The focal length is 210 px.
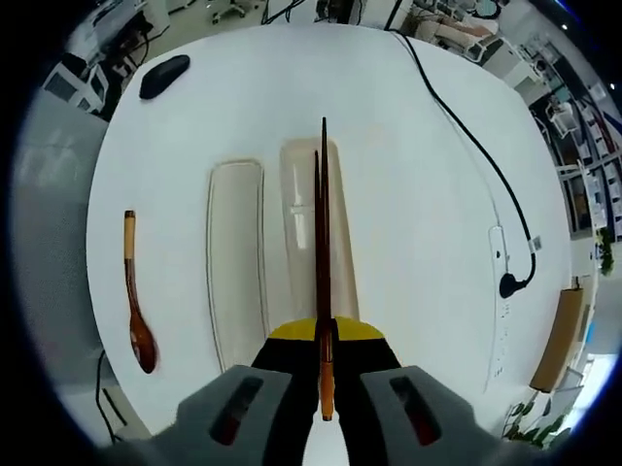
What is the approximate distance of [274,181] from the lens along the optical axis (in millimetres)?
194

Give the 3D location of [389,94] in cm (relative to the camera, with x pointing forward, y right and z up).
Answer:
(23.9, 10.1, 19.6)

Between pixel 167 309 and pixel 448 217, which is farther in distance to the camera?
pixel 448 217

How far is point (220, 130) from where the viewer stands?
0.197 meters

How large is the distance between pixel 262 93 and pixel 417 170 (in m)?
0.216

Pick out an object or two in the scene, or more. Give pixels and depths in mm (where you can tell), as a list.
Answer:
- beige cutlery case (296, 214): 187 mm
- cardboard box (559, 340)
- brown wooden spoon (136, 306)
- power strip (501, 325)
- black cable (476, 146)
- black mouse (163, 76)

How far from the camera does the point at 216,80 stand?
21.0 cm

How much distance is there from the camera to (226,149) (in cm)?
19.3

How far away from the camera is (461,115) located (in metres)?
0.260

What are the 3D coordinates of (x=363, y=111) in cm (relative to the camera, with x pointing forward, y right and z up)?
(22.5, 5.6, 15.0)

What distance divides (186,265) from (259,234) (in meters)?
0.083

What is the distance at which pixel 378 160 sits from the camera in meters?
0.214

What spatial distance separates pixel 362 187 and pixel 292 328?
0.506 ft

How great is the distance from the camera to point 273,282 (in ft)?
0.581

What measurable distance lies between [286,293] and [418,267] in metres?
0.139

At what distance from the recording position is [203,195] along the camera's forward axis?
0.598 ft

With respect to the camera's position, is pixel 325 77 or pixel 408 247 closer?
pixel 408 247

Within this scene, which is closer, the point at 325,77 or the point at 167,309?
the point at 167,309
